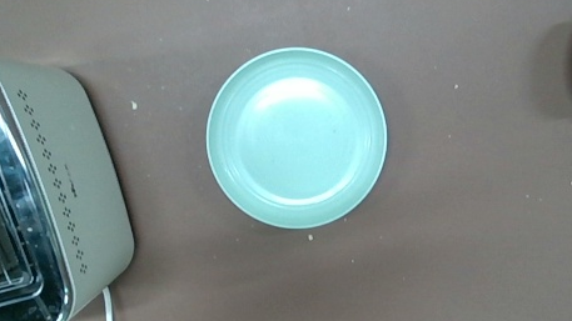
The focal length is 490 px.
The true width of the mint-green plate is 8 in.
